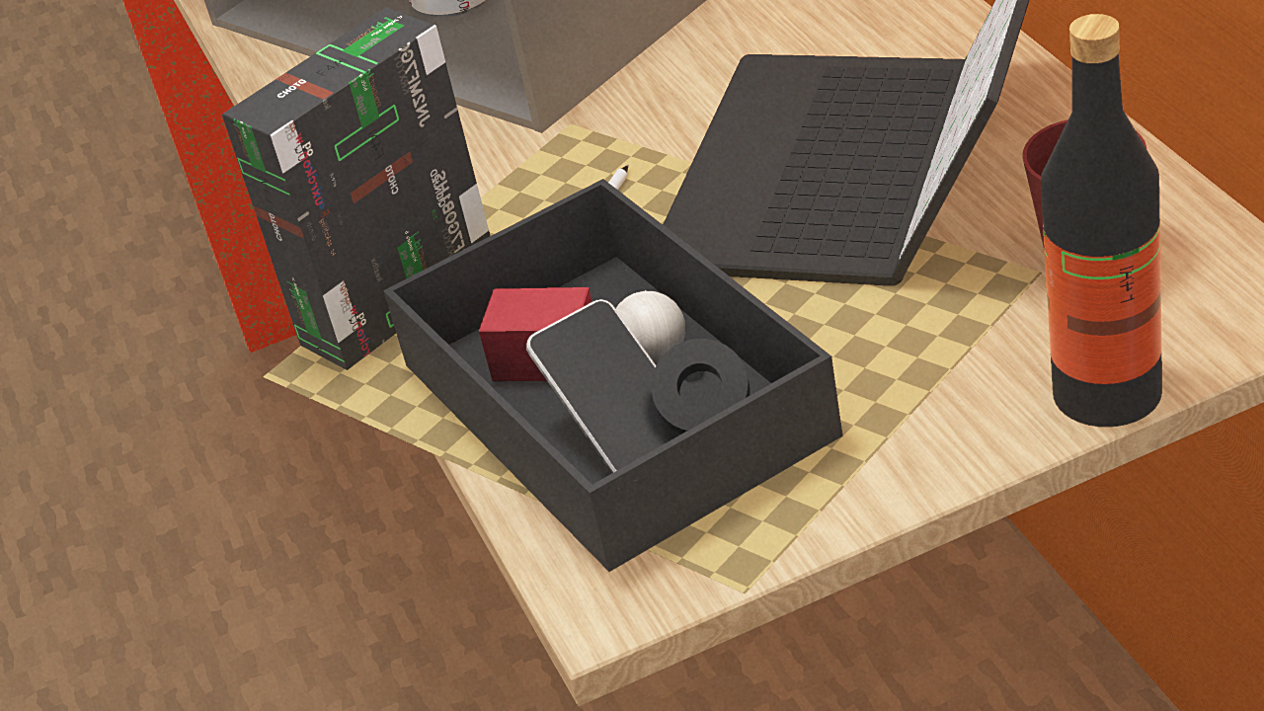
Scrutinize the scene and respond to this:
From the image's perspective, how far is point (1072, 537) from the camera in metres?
2.585

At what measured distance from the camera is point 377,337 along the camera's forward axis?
67.16 inches

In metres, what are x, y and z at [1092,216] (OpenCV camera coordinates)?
(0.296, -0.089, 1.391)

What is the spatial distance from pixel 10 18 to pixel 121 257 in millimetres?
954

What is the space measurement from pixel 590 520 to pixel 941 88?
58.4 centimetres

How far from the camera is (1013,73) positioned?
1.859 metres

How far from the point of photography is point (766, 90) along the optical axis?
188.0 cm

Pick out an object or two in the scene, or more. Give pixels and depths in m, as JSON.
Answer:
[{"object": "ball", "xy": [653, 322], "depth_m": 1.594}, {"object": "phone", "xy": [602, 382], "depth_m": 1.548}]

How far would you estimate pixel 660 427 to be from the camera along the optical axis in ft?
5.043

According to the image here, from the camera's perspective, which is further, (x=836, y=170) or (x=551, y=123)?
(x=551, y=123)

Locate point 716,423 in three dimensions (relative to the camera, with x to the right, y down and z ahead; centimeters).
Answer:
(5.7, 4.6, 146.3)

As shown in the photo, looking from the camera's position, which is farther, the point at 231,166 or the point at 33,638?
the point at 231,166

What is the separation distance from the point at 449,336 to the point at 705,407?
263 millimetres

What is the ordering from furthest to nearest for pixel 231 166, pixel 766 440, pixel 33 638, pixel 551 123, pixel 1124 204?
pixel 231 166, pixel 33 638, pixel 551 123, pixel 766 440, pixel 1124 204

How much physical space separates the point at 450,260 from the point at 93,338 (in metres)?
1.877

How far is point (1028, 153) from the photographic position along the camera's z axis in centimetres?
160.4

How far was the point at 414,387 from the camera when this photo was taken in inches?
65.53

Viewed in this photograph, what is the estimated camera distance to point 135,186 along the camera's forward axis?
146.30 inches
